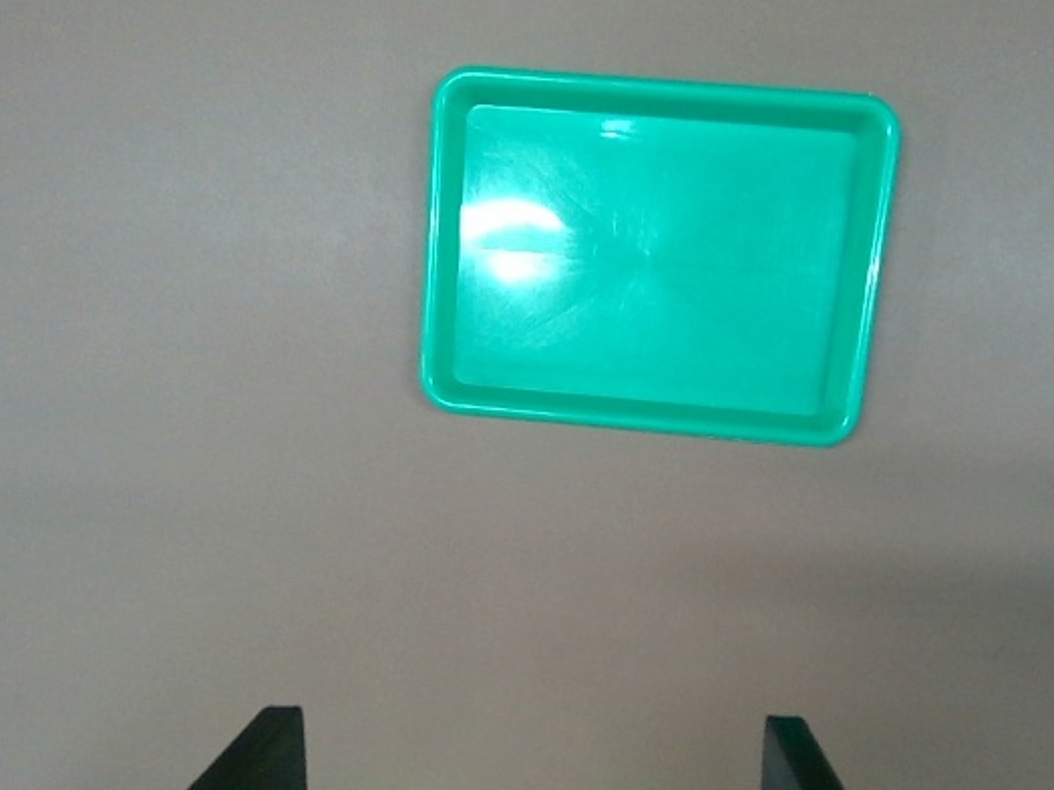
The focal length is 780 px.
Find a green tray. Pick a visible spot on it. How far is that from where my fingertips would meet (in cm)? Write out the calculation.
Where the fingertips would meet: at (534, 761), depth ≈ 16.4 cm
Green tray: at (654, 252), depth ≈ 59.7 cm
Forward = object depth - fingertip depth = 59.7 - 16.4 = 43.3 cm
Right of the fingertips ≈ 6.5 cm
Down from the fingertips ≈ -22.7 cm
Straight-line distance = √(forward² + right² + down²) = √(43.3² + 6.5² + (-22.7)²) = 49.3 cm
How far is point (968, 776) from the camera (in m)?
0.666
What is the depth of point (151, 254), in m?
0.620
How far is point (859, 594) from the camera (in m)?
0.640
